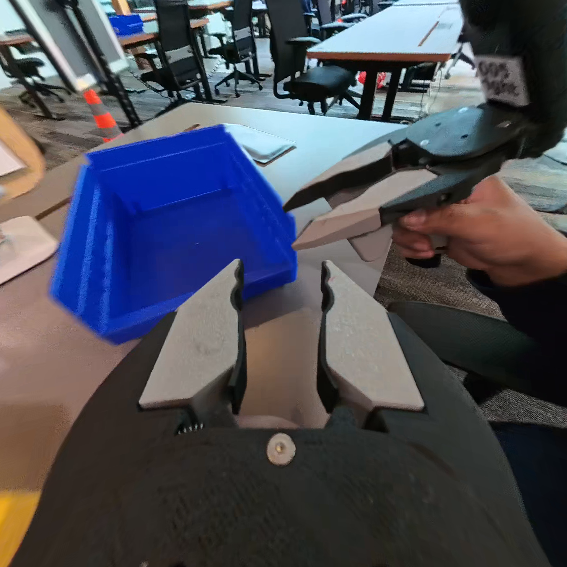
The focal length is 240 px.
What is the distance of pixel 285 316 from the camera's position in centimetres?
28.1

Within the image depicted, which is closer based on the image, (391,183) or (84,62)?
(391,183)

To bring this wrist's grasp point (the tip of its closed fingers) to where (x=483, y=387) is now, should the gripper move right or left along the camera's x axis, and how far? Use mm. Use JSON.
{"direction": "right", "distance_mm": 314}

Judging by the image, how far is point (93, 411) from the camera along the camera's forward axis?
0.060 m

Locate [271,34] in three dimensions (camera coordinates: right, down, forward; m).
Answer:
(-0.085, -1.760, 1.681)

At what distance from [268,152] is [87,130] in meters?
3.620

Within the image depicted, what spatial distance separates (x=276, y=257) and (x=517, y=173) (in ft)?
7.874

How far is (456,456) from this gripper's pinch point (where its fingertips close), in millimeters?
120

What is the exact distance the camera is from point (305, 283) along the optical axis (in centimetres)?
30.9

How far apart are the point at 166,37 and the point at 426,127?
3142mm

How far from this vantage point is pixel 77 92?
651mm

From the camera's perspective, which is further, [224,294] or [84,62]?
[84,62]

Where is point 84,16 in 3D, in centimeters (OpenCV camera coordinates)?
(-51.7, -69.2, 61.8)

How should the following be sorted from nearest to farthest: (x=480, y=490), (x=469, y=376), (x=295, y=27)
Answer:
(x=480, y=490) → (x=469, y=376) → (x=295, y=27)

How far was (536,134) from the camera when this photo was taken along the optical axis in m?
0.149

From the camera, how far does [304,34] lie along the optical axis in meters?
1.907

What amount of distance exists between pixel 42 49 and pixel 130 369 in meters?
0.952

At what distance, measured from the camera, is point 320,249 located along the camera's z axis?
34.5 centimetres

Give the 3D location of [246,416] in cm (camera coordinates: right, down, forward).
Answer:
(-3.4, 12.3, 21.9)

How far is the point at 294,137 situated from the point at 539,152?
1.724 ft

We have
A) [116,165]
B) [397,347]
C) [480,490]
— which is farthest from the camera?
[116,165]

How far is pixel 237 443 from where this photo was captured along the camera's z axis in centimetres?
5.1

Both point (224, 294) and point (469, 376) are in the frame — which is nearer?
point (224, 294)

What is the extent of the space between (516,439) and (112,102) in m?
4.983

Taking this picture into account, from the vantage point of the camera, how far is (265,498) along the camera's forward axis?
0.142ft

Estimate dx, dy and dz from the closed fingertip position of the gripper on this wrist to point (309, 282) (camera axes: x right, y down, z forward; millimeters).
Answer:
(34, 12, 158)

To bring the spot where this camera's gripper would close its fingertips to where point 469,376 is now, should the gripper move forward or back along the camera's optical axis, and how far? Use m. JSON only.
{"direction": "forward", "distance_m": 0.249}
